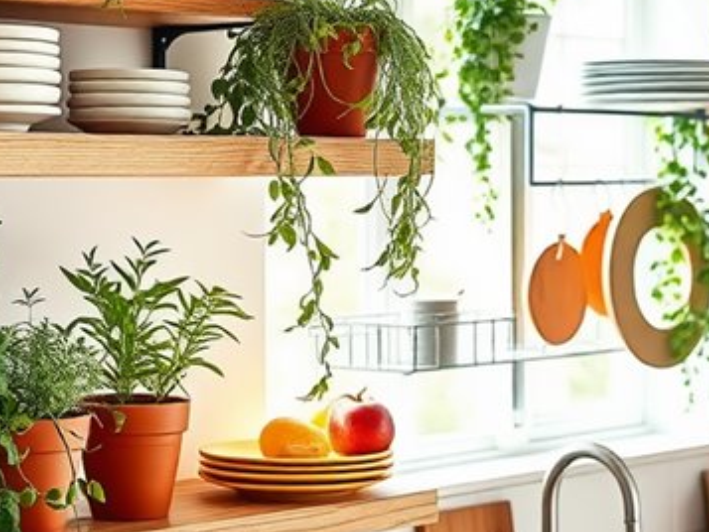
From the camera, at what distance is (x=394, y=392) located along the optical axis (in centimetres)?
366

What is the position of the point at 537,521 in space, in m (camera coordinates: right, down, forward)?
(0.31, 0.44, 3.74)

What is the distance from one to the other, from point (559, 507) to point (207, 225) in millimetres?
964

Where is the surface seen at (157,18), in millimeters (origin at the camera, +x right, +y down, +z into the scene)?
(-265, -334, 2936)

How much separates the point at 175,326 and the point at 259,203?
337 millimetres

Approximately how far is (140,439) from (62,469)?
6.1 inches

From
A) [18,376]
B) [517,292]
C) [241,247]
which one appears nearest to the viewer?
[18,376]

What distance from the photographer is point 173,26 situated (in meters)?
3.07

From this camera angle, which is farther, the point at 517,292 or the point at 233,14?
the point at 517,292

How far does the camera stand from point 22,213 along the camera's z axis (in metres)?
2.91

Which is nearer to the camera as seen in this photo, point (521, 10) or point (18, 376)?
point (18, 376)

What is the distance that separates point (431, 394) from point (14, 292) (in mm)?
1069

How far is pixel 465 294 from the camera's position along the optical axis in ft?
12.5

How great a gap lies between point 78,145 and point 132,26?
53 centimetres

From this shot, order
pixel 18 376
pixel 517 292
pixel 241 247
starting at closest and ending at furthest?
pixel 18 376
pixel 241 247
pixel 517 292

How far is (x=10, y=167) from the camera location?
2.47 m

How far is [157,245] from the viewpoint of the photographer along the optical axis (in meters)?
3.08

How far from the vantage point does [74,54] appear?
2.98 metres

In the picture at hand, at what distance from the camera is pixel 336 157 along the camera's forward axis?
9.40ft

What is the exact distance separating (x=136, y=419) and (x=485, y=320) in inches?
34.7

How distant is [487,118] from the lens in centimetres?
368

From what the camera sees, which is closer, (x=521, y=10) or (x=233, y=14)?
(x=233, y=14)

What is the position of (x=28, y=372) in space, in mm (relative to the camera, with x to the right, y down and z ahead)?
(-391, 127, 2623)
